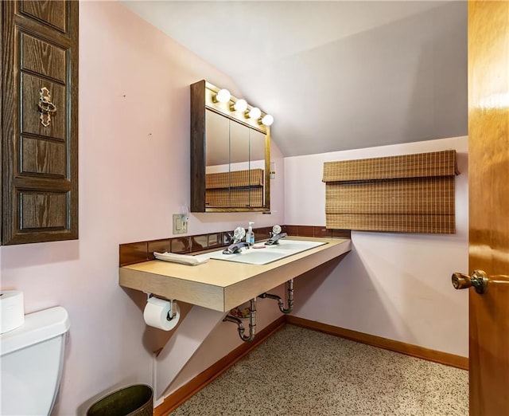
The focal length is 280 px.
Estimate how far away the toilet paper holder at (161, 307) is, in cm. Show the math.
Edge pixels: (143, 312), (179, 312)
Physical size ≈ 16.0 cm
Size in the image = 179 - 143 = 36 px
Depth = focal length × physical size / size in the image = 280 × 16.0 / 36 = 124.4 cm
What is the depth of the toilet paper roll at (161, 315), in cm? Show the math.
Edge pixels: (144, 309), (179, 319)
Physical size ≈ 16.6 cm
Size in the image = √((179 - 144)² + (319 - 309)²) = 36 px
Depth = focal length × physical size / size in the image = 280 × 16.6 / 36 = 129.1 cm
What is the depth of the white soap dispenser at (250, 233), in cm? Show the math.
Edge pixels: (250, 221), (250, 246)
Physical size ≈ 17.4 cm
Size in the image = 246 - 221 = 25 px
Depth = focal length × physical size / size in the image = 280 × 17.4 / 25 = 194.9 cm
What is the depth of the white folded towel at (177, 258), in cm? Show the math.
Edge pixels: (153, 255), (205, 262)
Physical size ≈ 26.5 cm
Size in the image = √((205 - 153)² + (262 - 255)²) = 52 px
Depth = focal length × physical size / size in the image = 280 × 26.5 / 52 = 142.7 cm
